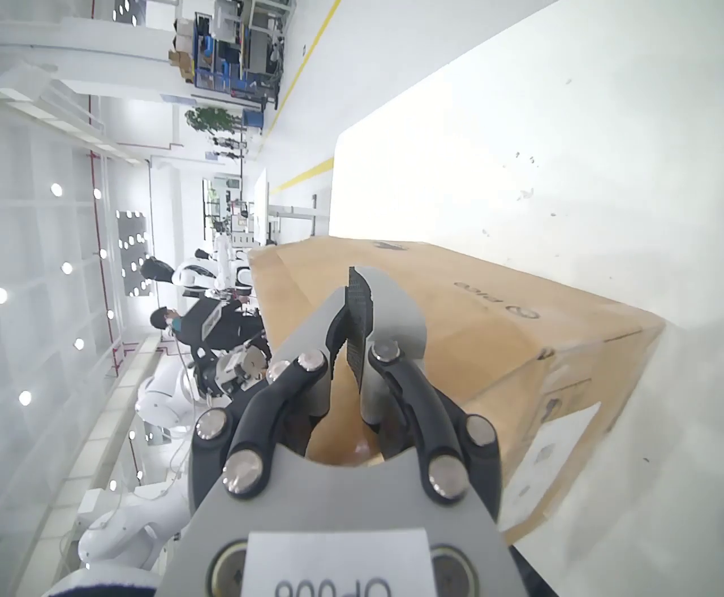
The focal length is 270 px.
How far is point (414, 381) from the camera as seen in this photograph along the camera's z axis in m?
0.077

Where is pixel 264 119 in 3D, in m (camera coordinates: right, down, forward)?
(-1.783, -3.494, 5.369)

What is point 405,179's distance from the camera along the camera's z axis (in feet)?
1.591

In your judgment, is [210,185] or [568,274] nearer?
[568,274]

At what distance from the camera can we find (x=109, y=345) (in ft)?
19.859

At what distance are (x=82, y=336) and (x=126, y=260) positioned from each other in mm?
1816

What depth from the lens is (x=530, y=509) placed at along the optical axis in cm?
20.2

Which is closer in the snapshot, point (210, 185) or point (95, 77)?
point (95, 77)

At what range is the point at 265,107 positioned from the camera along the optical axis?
5062 millimetres

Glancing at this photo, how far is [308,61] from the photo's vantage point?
3.065 metres

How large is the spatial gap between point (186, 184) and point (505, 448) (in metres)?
7.680

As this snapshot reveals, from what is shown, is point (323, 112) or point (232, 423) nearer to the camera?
point (232, 423)

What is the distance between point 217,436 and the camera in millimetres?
66

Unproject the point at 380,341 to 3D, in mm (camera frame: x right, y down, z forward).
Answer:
(9, 16, 89)

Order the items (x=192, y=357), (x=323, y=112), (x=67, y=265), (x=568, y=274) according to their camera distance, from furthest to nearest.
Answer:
(x=67, y=265) → (x=323, y=112) → (x=192, y=357) → (x=568, y=274)

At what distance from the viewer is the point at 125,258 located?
6.002 metres

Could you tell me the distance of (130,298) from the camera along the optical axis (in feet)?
20.441

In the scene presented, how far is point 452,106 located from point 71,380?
7.311 meters

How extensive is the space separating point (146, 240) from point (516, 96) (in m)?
7.682

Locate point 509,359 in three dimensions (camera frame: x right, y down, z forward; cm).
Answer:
(6.9, 3.0, 11.8)

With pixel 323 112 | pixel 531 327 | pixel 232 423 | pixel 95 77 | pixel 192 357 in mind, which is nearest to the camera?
pixel 232 423

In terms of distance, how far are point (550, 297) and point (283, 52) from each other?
5.744 m

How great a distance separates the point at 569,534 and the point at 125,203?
810.0 centimetres
